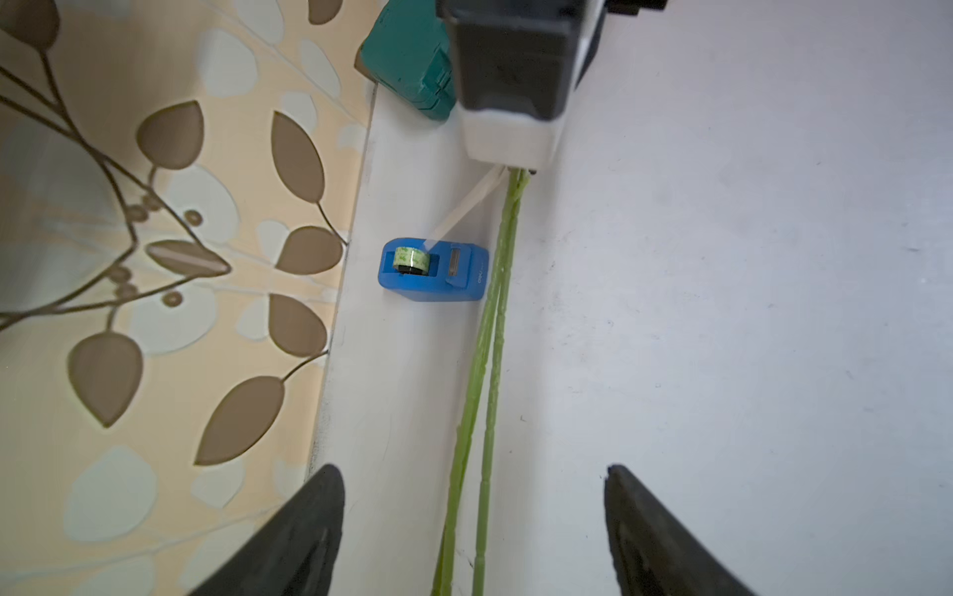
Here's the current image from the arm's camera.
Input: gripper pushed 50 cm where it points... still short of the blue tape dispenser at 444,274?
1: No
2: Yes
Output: 1
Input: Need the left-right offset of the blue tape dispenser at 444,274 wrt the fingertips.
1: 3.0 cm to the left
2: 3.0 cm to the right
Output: 1
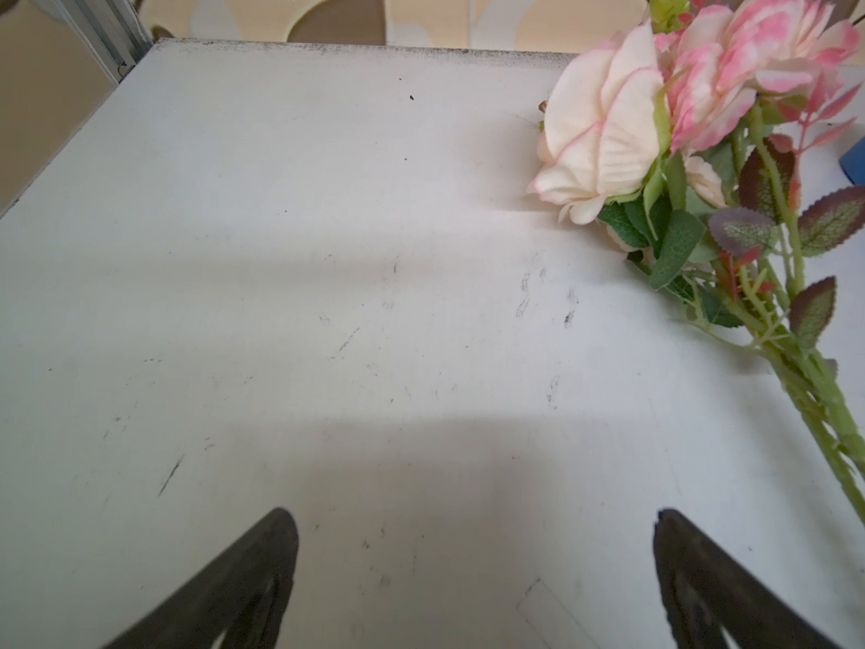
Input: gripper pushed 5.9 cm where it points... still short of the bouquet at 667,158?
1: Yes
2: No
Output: 1
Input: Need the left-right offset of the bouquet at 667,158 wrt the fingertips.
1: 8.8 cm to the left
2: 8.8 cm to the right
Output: 2
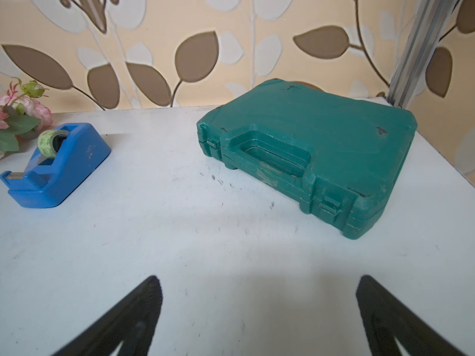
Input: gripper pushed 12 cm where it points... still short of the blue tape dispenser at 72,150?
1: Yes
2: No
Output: 1
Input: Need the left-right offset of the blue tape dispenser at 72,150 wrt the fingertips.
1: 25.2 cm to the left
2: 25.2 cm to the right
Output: 1
